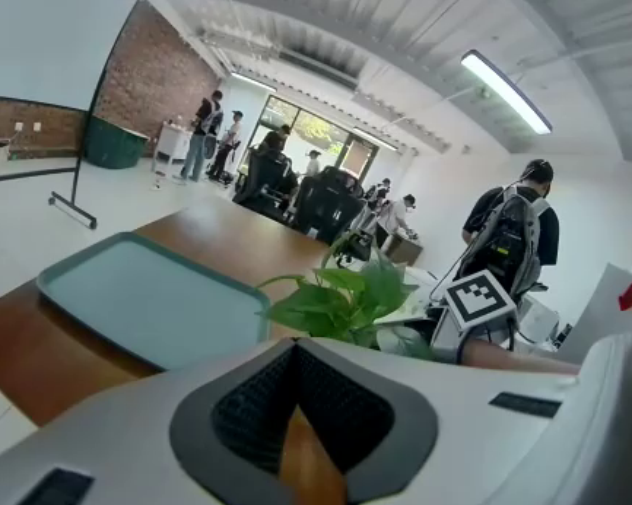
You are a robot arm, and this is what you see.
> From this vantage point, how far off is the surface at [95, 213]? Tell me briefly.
The camera is 1.4 meters from the surface at [95, 213].
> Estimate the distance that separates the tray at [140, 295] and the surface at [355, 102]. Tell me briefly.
About 4.7 meters.
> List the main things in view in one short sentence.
There is a tray, a wooden table, a leafy green plant, black chairs, a black-and-white square marker, a whiteboard on a stand, a green bin and several people.
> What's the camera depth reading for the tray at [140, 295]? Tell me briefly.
About 0.3 meters from the camera.
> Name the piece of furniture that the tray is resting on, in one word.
Table
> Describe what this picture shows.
A wide-angle view of a bright room with several people in the background, and a wooden table holding a tray near a green plant in front of the gripper.
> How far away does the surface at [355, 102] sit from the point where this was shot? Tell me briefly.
3.7 meters or so.
